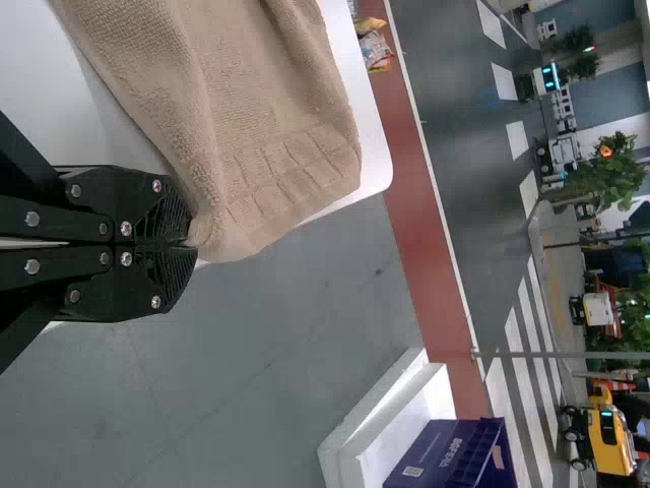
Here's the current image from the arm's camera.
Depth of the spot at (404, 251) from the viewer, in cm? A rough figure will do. 240
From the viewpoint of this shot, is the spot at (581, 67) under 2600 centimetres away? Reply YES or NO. YES
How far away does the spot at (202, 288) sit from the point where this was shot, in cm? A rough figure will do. 120
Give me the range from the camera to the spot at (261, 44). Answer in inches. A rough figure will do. 13
